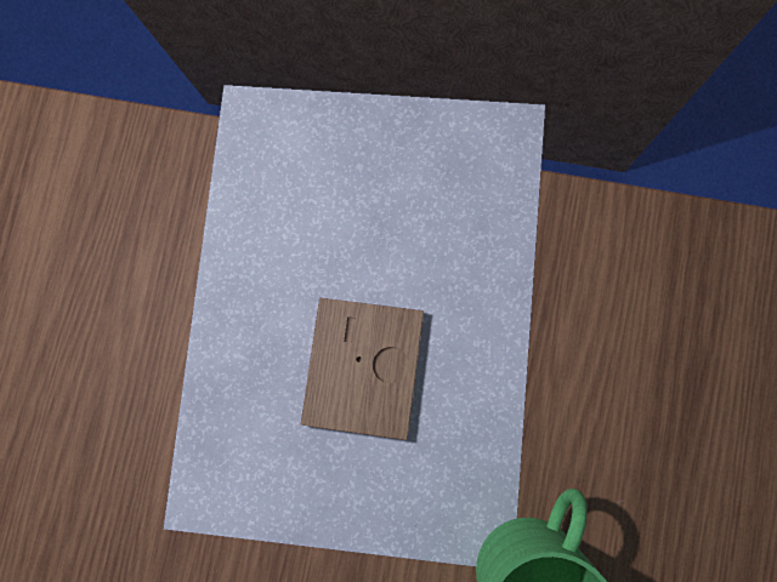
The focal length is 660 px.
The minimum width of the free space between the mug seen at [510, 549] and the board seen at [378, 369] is 4.0 in.
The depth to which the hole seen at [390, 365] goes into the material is 0.2 in.
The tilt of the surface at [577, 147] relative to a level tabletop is 90°.
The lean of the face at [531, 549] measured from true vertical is 1°.
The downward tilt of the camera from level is 81°.
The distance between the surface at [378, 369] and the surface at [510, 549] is 6.9 in.
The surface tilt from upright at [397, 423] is 90°.
